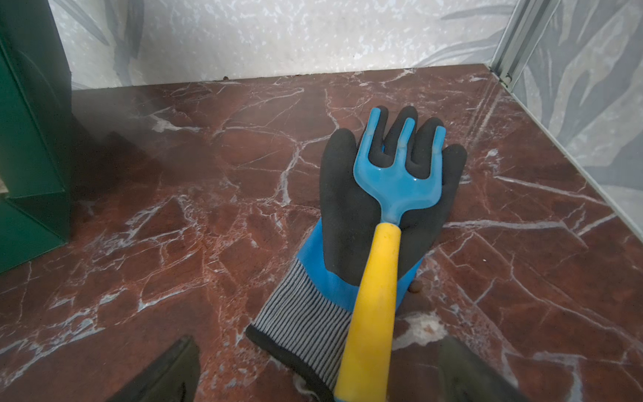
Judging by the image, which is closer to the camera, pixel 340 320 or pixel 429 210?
pixel 340 320

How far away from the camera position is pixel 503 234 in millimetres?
199

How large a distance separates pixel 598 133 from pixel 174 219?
17.88 inches

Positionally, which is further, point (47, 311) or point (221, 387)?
point (47, 311)

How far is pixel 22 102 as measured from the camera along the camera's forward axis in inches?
5.80

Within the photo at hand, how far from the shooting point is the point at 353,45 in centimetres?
38.6

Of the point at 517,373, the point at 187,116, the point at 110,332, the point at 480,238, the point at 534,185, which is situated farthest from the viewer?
the point at 187,116

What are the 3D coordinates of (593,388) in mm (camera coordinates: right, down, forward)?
(151, 97, 140)

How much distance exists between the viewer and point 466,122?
0.938 ft

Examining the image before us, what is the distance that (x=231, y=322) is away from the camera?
167 mm

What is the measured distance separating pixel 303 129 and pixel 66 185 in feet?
0.71

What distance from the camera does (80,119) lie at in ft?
1.07

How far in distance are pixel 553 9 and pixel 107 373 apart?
574 mm

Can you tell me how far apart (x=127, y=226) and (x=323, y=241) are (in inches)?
7.00

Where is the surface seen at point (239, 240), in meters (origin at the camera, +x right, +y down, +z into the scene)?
(-0.068, 0.031, 0.205)

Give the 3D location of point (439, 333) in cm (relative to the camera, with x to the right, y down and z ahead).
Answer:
(7.5, 7.8, 15.8)

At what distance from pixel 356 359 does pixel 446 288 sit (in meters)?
0.09

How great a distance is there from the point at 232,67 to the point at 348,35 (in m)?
0.19

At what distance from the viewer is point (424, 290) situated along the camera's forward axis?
0.573ft

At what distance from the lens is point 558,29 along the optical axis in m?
0.33

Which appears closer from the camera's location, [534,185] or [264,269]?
[264,269]

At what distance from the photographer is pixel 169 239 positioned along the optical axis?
0.684 feet

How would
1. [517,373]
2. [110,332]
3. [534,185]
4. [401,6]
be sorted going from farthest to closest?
1. [401,6]
2. [534,185]
3. [110,332]
4. [517,373]
